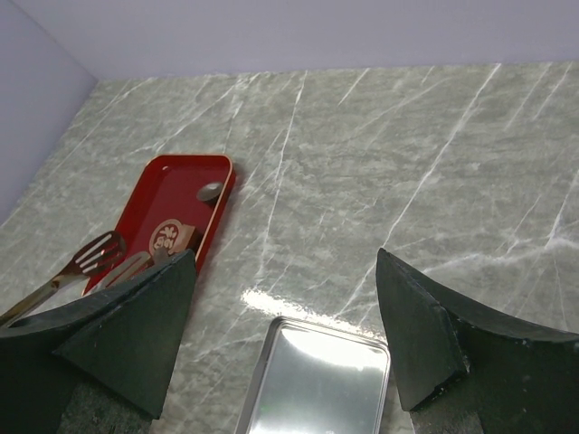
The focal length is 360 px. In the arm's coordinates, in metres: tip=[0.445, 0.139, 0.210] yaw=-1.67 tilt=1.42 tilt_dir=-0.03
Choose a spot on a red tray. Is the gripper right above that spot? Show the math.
Red tray: at (164, 196)
Spot straight below the gripper: (385, 342)
Error right in the picture ≈ -0.287 m
Error up in the picture ≈ 0.219 m
Picture right, in the arm's axes = (cos(yaw), sin(yaw)) = (cos(-1.67), sin(-1.67)) = (-0.099, -0.995)
Picture up, in the arm's axes = (-sin(yaw), cos(yaw)) = (0.995, -0.099)
Move = error right × picture right + error up × picture up = -0.287 × (-0.099, -0.995) + 0.219 × (0.995, -0.099) = (0.246, 0.264) m
Goal = tip + move = (0.445, 0.139) + (0.246, 0.264) = (0.691, 0.403) m
Length of the move = √(0.246² + 0.264²) = 0.361 m
Lined up (within 0.02 m)? 0.361 ≥ 0.02, so no
